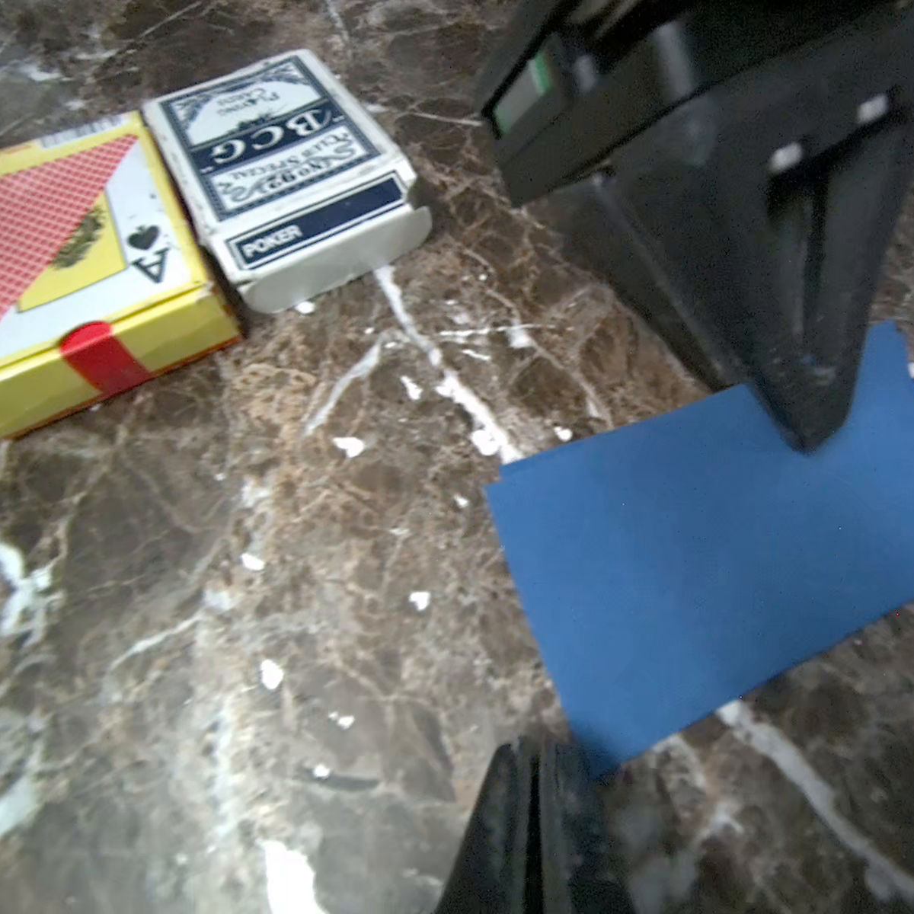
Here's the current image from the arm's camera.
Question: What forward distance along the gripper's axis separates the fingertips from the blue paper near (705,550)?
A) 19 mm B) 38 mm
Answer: B

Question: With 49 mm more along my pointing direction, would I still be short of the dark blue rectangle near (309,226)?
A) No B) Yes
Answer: B

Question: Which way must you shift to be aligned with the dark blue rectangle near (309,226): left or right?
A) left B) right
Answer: A

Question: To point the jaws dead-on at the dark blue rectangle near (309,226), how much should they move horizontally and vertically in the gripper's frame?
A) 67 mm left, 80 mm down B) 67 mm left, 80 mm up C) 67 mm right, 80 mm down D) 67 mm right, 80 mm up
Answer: B

